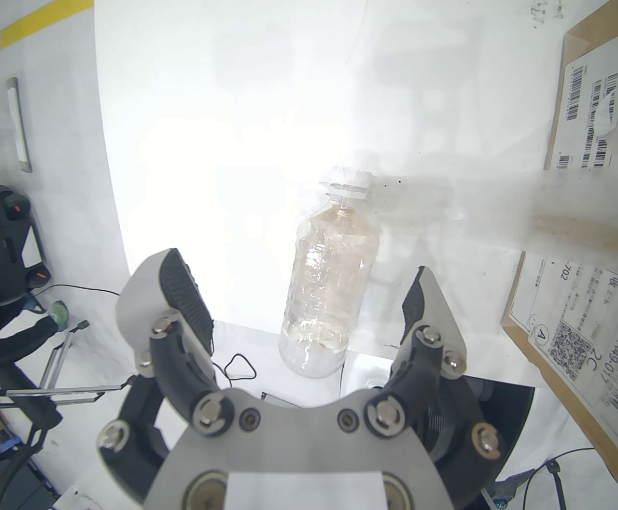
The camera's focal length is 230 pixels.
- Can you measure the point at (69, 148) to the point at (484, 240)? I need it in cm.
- Approx. 156.4 cm
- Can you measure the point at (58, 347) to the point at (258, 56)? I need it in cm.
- Approx. 219.3 cm
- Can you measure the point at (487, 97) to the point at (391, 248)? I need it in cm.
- Approx. 13.4 cm
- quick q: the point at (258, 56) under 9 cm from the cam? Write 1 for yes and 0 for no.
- 0
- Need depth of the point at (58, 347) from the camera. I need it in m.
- Approx. 1.450 m
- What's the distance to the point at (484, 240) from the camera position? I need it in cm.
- Approx. 19.0 cm
